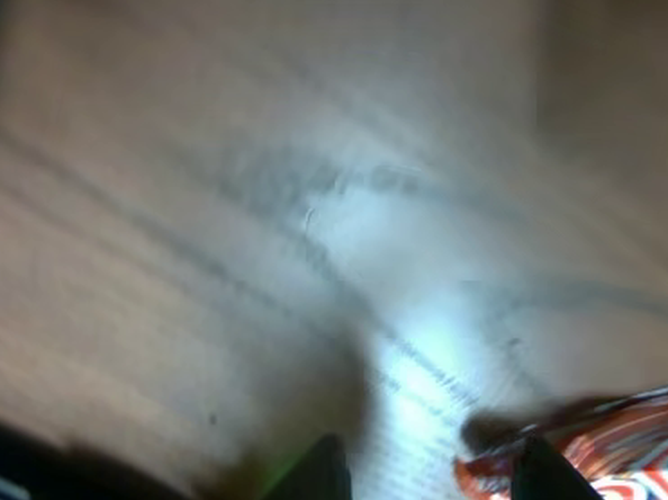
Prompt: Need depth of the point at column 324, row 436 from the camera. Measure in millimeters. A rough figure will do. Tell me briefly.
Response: Looks like 252 millimetres.

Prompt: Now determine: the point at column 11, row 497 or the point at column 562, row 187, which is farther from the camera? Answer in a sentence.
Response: I think the point at column 11, row 497.

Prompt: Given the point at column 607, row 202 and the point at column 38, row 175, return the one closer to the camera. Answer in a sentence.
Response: It's the point at column 607, row 202.

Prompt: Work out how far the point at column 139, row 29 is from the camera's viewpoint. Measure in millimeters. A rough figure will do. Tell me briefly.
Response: Around 208 millimetres.

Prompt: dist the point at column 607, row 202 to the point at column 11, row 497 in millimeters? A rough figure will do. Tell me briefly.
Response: approx 284 millimetres

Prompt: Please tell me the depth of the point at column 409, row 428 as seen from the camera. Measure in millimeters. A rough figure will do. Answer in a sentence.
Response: It's roughly 239 millimetres from the lens.

